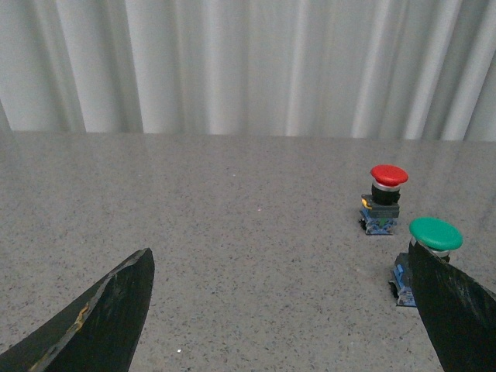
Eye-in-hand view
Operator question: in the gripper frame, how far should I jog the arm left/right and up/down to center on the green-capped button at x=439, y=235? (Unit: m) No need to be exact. 0.14 m to the right, 0.08 m down
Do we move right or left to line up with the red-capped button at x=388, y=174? right
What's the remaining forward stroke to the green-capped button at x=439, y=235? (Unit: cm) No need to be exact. 11 cm
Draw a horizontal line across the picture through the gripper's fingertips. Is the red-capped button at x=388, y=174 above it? yes
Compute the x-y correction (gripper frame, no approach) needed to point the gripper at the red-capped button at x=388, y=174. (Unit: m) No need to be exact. 0.14 m to the right, 0.08 m down
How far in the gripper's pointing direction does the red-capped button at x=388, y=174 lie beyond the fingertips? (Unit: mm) 216 mm
